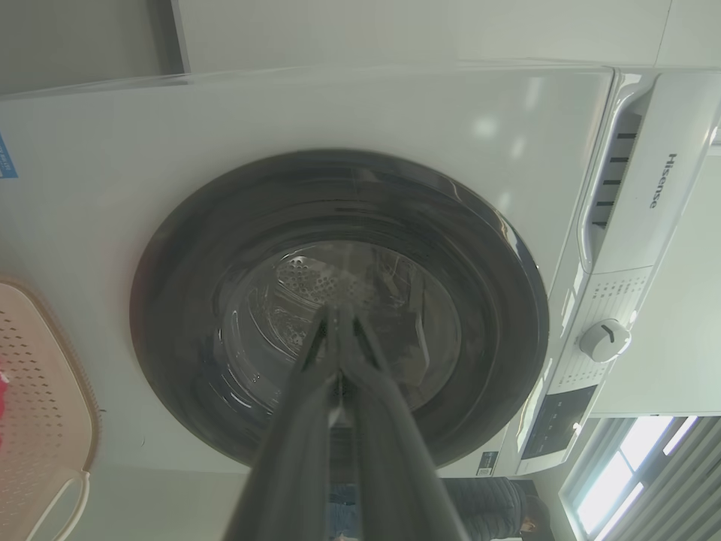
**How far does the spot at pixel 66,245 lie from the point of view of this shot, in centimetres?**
I'd say 39.7 cm.

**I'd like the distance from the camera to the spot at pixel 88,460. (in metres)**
Approximately 0.435 m.

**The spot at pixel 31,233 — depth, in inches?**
It's roughly 15.4 in from the lens.

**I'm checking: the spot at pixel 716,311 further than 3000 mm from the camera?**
No.

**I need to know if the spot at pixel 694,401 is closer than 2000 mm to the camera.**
Yes.

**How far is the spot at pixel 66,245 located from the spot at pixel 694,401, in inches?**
My estimate is 63.1 in.

